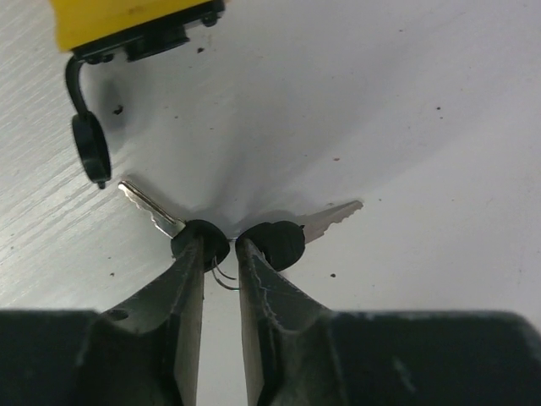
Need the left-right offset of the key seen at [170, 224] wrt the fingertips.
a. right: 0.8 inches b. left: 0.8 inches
b

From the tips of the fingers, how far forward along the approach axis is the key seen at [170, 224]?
0.3 inches.

